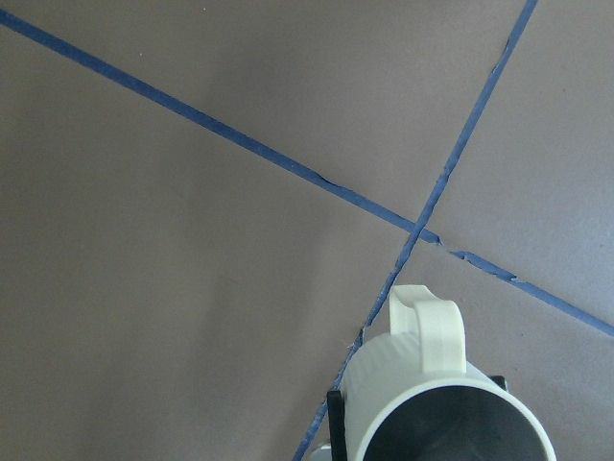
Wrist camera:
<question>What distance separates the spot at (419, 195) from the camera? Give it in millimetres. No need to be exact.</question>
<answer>approximately 419 mm</answer>
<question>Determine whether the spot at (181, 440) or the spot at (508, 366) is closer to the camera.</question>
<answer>the spot at (181, 440)</answer>
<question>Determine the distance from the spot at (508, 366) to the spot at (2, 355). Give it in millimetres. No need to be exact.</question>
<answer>approximately 478 mm</answer>
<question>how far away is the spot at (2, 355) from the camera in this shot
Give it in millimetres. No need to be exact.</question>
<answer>approximately 364 mm</answer>
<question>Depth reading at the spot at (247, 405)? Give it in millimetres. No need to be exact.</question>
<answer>approximately 416 mm</answer>
